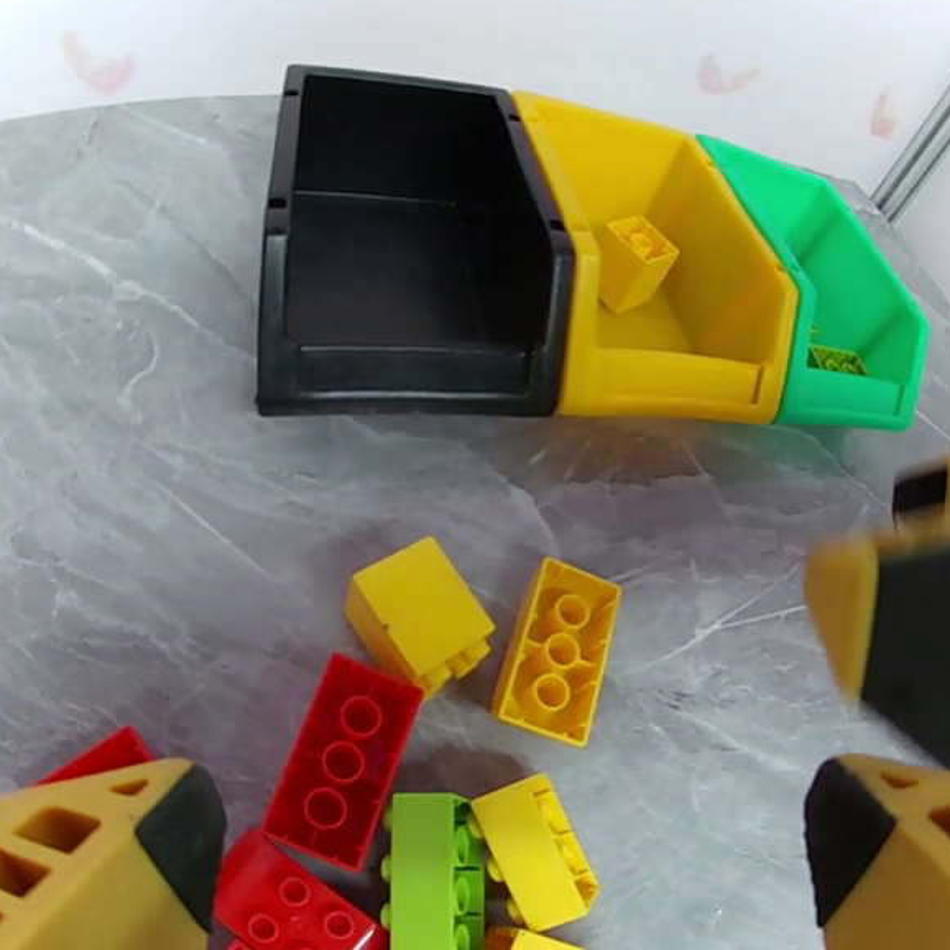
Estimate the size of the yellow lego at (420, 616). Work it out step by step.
Real size ≈ 4.0 cm
Edge pixels: (370, 651), (467, 585)
Apparent size = √((467 − 370)² + (651 − 585)²) = 117 px
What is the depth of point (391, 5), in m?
0.374
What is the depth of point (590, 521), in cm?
29.5
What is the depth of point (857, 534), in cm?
34.7
